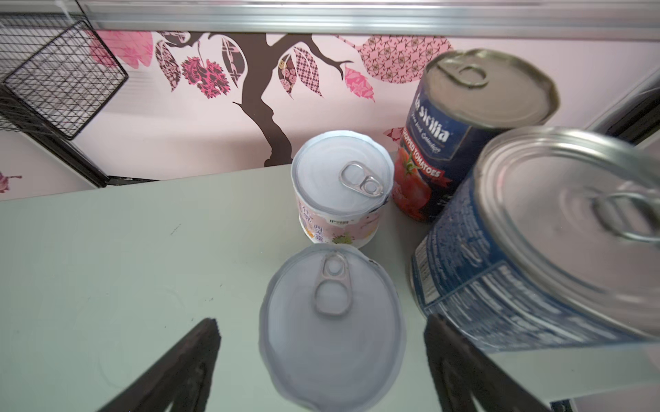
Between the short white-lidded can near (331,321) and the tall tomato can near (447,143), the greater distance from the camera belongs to the tall tomato can.
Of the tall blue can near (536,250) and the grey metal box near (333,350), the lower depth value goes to the tall blue can.
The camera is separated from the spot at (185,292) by 7.4 inches.
